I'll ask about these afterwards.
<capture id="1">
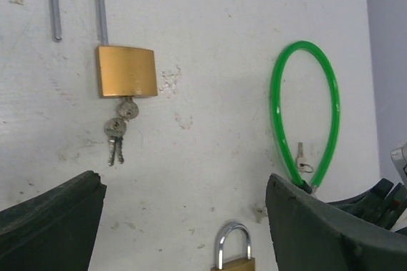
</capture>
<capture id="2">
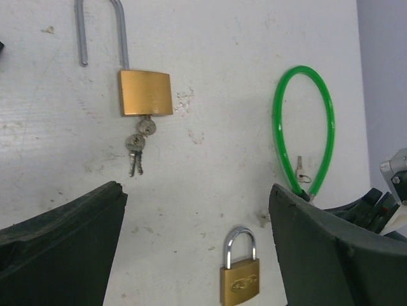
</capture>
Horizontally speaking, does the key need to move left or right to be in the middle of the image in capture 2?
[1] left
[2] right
2

